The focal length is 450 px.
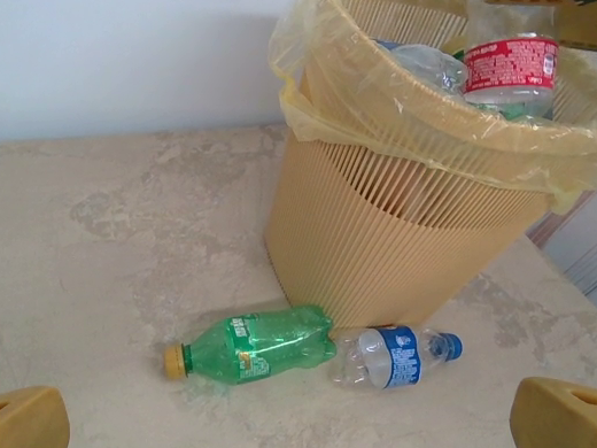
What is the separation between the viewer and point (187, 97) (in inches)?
26.06

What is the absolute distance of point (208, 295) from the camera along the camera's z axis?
1.595 ft

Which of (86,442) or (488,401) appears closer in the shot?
(86,442)

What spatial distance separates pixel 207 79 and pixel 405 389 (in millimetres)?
495

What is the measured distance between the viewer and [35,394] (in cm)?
8.3

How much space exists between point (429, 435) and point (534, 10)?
1.261 feet

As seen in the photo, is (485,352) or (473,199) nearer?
(473,199)

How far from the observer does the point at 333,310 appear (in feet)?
1.480

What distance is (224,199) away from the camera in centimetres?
59.9

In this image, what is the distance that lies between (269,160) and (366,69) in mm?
401

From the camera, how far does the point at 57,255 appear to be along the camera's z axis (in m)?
0.466

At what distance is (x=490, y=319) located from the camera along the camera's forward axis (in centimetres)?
58.6

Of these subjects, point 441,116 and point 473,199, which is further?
point 473,199

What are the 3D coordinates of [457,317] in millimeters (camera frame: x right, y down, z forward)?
(202, 119, 571)

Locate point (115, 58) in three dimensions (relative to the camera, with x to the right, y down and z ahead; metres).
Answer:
(-0.237, -0.215, 0.574)

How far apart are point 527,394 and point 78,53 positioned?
0.613 metres

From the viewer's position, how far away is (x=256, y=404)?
1.367ft

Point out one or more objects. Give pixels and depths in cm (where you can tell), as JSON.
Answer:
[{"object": "clear red-labelled bottle", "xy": [510, 62]}, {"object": "worktop", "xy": [69, 254], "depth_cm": 47.0}, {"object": "bin", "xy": [378, 242], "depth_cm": 37.2}, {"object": "blue-labelled clear bottle", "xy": [392, 357]}, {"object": "translucent yellow bag liner", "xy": [458, 138], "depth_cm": 28.4}, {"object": "loose green bottle", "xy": [253, 348], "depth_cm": 40.0}]
